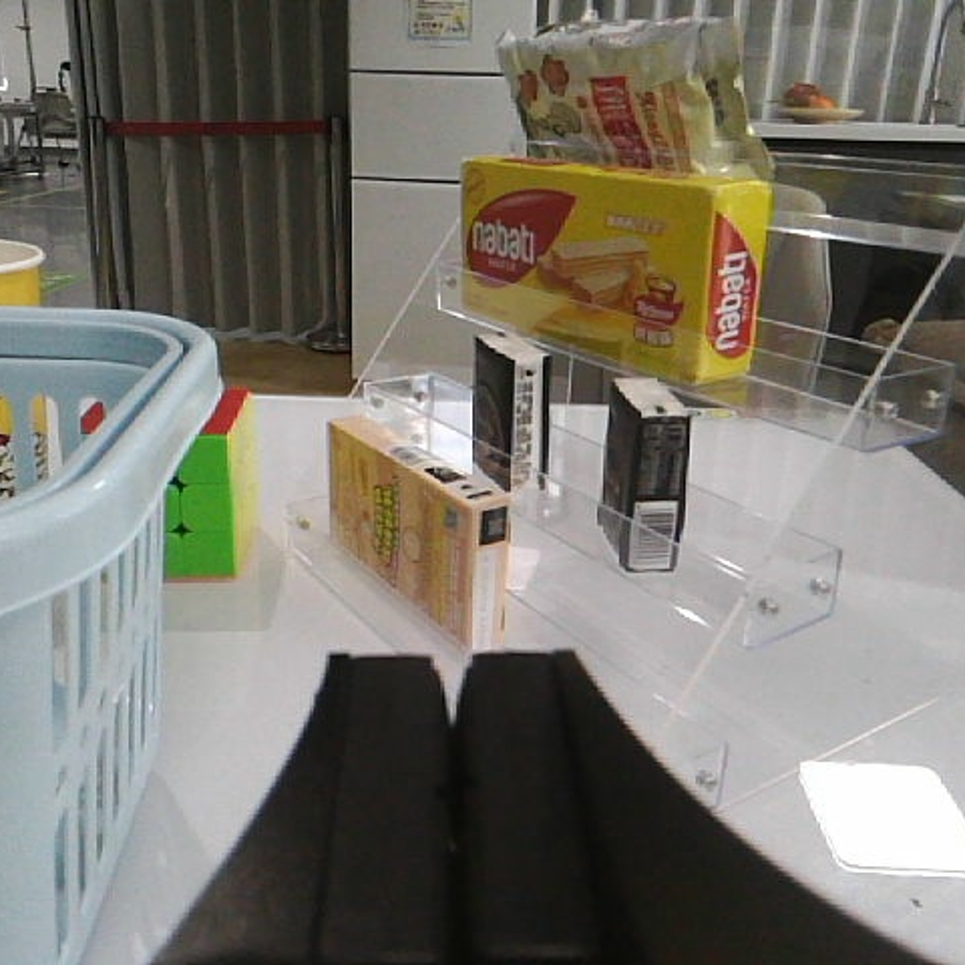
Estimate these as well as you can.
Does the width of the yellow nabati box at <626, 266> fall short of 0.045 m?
nope
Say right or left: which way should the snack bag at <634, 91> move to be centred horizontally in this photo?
left
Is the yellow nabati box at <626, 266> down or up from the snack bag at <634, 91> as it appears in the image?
down
